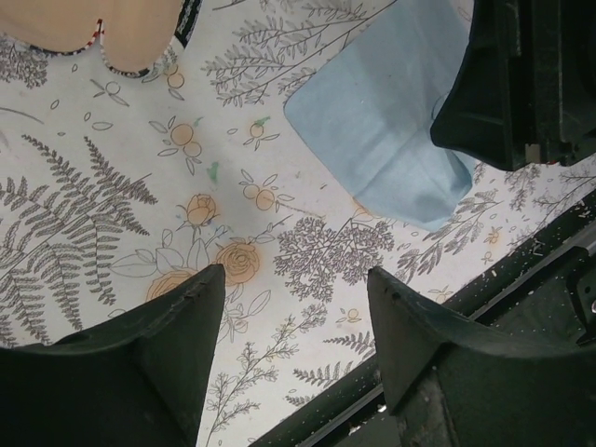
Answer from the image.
Q: What is the projected distance from the fingertips to the light blue cloth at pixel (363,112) along the approach direction? Tell me briefly.
A: 5.0 in or so.
Q: If you want to line up with the light blue cloth, is it a left or a right move? Tell me briefly.
A: Right for the light blue cloth.
